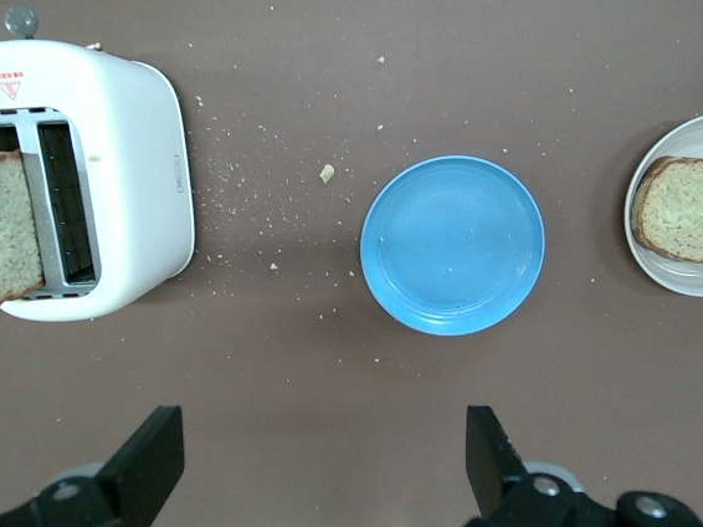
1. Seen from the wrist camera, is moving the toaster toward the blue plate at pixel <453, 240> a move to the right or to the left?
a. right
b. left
a
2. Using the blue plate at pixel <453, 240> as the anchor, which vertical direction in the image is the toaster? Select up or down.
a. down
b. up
b
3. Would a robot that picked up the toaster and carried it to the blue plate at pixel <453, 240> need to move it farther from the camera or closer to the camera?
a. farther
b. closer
a
